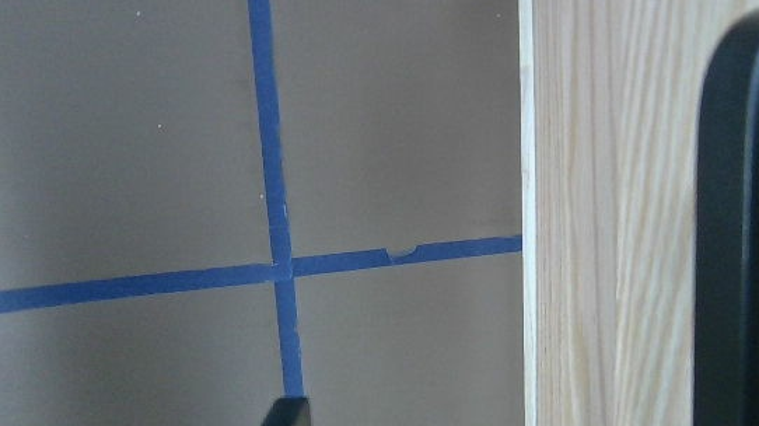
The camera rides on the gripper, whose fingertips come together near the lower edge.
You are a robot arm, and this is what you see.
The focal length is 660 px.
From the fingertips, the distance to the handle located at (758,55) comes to 9.5 cm.
